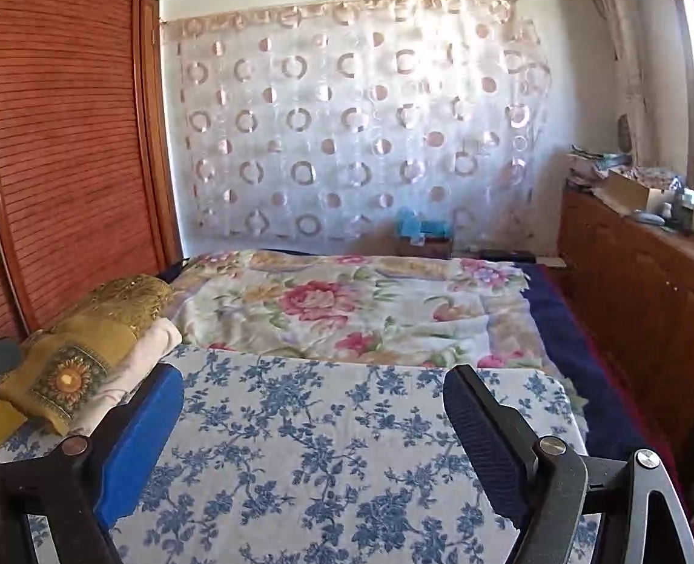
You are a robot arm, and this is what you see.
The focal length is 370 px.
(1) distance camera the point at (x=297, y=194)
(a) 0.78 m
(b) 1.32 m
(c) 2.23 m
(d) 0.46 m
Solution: c
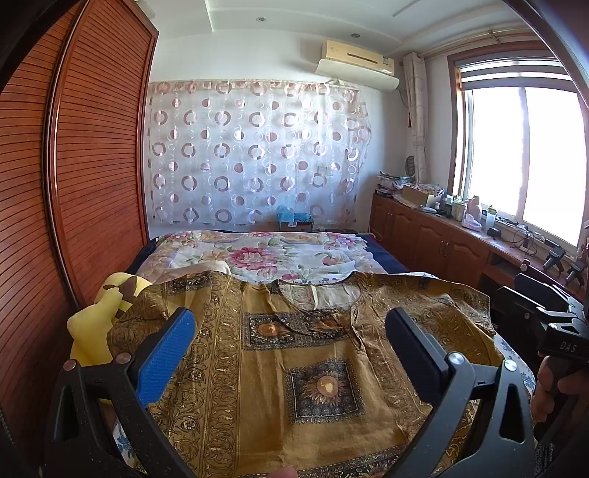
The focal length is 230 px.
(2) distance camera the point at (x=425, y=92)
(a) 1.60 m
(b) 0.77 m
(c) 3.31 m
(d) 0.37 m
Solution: a
